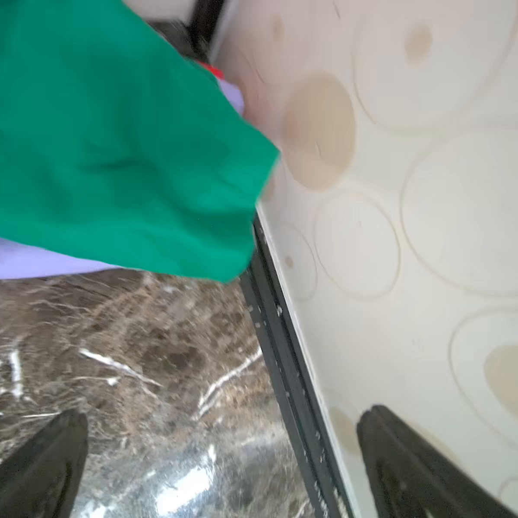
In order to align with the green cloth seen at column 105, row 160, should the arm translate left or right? Should be left.
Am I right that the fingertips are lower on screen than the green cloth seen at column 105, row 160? Yes.
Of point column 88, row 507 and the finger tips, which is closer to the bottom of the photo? Point column 88, row 507 is closer to the bottom edge than the finger tips.
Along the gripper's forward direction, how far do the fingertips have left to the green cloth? 16.8 cm along the approach axis.
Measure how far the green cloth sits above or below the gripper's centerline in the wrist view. Target offset 5.0 cm up.
